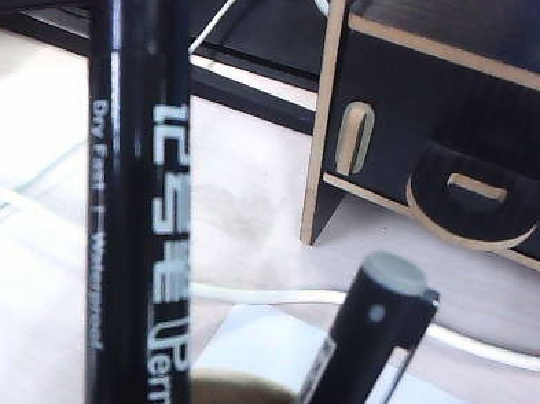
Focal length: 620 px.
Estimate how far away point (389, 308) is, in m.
0.10
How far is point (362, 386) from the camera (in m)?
0.11
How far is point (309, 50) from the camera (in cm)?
34.6
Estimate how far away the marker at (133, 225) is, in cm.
9.3
